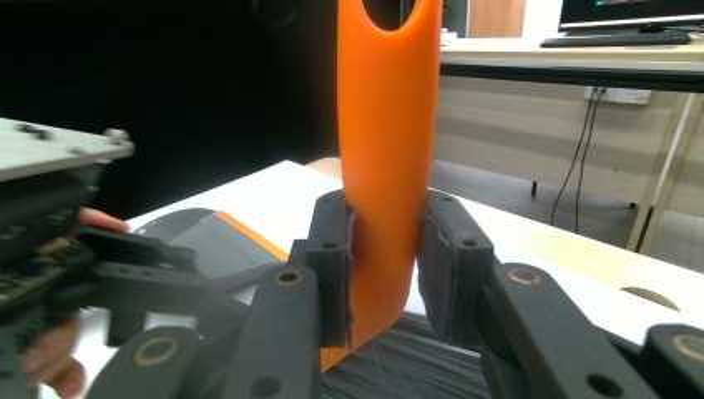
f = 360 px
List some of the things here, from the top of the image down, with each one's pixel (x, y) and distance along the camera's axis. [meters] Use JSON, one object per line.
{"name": "black keyboard", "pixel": [655, 37], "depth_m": 1.009}
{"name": "white power outlet", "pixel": [626, 95], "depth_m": 1.116}
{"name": "white power outlet", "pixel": [608, 95], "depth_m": 1.145}

